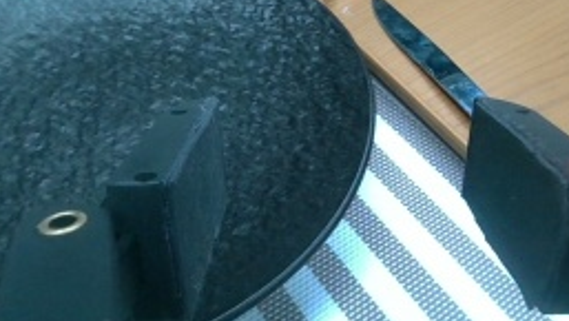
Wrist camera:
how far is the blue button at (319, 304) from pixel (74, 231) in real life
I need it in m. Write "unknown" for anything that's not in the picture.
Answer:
unknown
what's the real distance pixel (554, 80) to the placemat at (406, 275)
I need it in m. Write "unknown" for anything that's not in the picture.
Answer:
0.131 m
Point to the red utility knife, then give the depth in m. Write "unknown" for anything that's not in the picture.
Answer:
unknown
Point to the plate, then give the depth in m. Write "unknown" for anything that's not in the picture.
Answer:
(74, 89), 0.247 m
